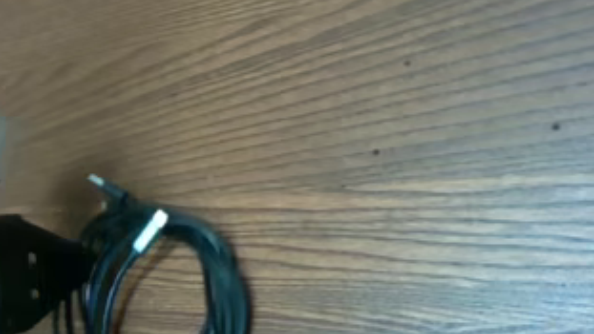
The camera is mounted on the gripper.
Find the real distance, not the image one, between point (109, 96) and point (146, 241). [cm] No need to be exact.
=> Just about 13 cm.
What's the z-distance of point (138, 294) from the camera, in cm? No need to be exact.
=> 40 cm.
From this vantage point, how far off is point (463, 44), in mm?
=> Approximately 344 mm.
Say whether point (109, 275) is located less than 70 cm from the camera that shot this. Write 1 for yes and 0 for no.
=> 1
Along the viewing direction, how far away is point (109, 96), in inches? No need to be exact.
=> Somewhere near 18 in.
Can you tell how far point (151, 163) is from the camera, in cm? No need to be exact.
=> Roughly 42 cm.
